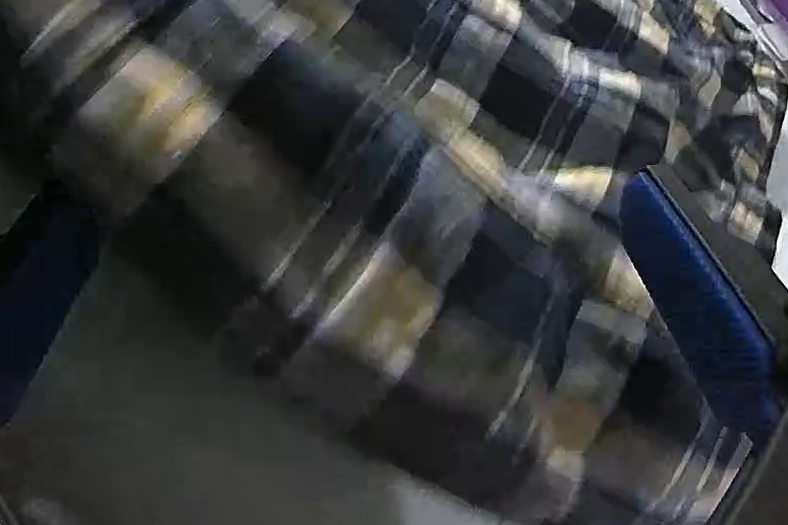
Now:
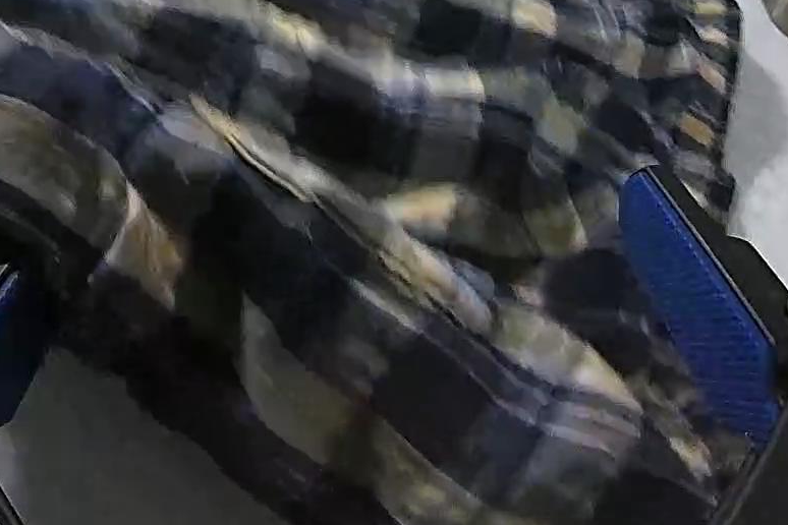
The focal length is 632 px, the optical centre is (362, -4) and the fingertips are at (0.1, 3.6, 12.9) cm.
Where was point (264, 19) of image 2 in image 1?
out of view
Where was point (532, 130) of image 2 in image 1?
[666, 135]
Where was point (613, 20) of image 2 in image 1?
[705, 56]
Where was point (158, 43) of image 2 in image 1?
out of view
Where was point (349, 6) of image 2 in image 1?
out of view
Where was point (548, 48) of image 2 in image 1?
[660, 64]
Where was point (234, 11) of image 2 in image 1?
out of view
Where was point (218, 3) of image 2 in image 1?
out of view
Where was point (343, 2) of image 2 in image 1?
out of view
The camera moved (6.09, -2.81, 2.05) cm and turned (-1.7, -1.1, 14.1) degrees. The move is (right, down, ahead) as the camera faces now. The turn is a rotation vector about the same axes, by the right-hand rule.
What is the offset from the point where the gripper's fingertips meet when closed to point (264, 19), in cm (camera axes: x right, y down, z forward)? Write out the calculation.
In image 1: out of view, so can't triangulate
Depth ≈ 17.4 cm
Right of the camera = (x - centre x) × depth / focal length = (264 - 362) × 17.4 / 632 = -2.7 cm
Down from the camera = (y - centre y) × depth / focal length = (19 - (-4)) × 17.4 / 632 = 0.6 cm
From the fingertips = (right, down, depth) - fingertips = (-2.7, 0.6, 17.4) - (0.1, 3.6, 12.9) = (-2.8, -3.0, 4.5) cm
Between the fingers? no
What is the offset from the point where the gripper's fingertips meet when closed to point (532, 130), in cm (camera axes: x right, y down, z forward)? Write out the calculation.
In image 1: (666, 135)
Lens distortion: too large to triangulate
Depth ≈ 16.7 cm
Right of the camera ≈ 4.7 cm
Down from the camera ≈ 3.7 cm
From the fingertips = (right, down, depth) - fingertips = (4.7, 3.7, 16.7) - (0.1, 3.6, 12.9) = (4.6, 0.1, 3.8) cm
Between the fingers? no
